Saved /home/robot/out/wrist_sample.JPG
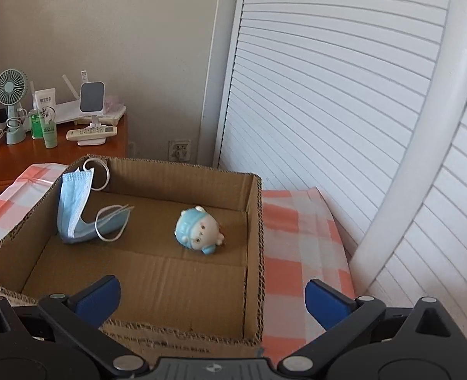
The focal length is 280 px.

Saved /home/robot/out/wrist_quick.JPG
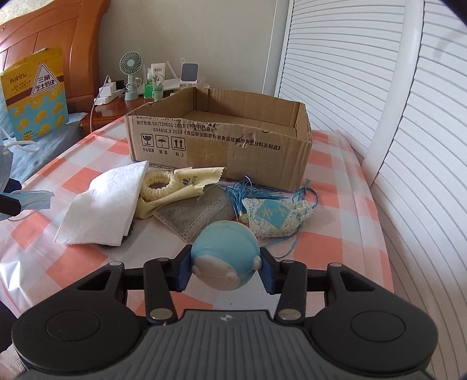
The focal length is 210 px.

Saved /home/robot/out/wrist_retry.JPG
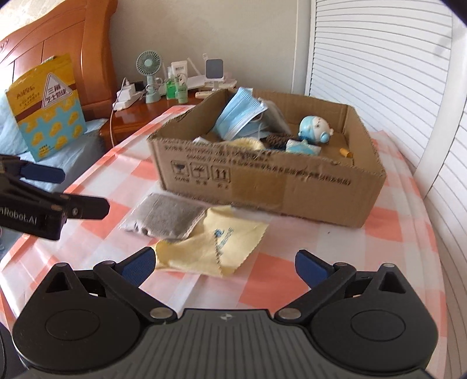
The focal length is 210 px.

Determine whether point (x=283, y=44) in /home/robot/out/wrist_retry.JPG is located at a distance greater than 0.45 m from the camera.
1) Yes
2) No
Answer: 1
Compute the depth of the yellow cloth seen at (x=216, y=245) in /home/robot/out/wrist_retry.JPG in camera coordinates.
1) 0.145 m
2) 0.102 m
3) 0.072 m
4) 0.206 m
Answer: 4
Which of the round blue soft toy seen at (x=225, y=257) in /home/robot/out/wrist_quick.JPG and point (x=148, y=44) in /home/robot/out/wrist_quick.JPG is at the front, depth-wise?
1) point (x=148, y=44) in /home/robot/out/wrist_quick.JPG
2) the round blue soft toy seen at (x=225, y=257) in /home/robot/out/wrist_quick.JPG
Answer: 2
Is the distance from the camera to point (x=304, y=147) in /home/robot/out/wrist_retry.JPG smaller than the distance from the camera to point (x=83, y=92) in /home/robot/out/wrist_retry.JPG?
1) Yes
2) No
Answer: 1
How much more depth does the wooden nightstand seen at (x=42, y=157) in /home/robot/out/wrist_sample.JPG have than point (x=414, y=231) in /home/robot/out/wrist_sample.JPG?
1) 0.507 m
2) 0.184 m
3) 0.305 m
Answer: 3
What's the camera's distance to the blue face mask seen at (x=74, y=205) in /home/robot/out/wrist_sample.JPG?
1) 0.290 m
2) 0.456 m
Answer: 1
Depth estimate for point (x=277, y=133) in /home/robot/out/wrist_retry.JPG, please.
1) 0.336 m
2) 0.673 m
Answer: 1
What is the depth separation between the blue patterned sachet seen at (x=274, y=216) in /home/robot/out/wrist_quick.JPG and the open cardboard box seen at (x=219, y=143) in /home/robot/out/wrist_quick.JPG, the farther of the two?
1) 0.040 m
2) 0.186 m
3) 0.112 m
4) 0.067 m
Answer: 1
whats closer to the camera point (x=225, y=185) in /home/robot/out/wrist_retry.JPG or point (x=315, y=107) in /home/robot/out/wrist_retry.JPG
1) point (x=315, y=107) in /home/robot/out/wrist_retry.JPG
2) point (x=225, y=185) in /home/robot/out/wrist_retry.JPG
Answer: 2
